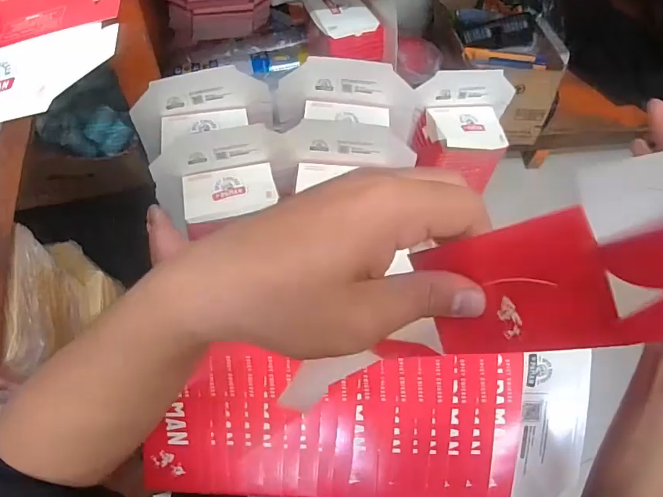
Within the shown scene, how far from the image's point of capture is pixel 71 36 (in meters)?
0.418

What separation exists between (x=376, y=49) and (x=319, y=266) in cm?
85.4

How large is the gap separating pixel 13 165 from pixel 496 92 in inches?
37.42

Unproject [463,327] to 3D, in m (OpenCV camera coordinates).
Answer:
(0.068, 0.039, 0.237)

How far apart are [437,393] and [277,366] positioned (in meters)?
0.148

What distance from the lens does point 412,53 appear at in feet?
3.879

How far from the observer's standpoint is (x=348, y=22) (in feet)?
2.892

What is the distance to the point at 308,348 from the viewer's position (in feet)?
0.614

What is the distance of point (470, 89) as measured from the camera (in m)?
0.992

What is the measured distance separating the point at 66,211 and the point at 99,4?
1.088m

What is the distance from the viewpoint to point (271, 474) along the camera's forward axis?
404 mm

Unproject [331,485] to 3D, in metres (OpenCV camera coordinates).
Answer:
(0.008, 0.211, 0.395)

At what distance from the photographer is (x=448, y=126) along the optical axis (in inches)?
38.56

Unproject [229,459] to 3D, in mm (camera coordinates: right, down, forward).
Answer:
(-87, 195, 408)

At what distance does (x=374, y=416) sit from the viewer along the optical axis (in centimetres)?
40.9

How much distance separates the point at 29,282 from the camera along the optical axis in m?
0.448
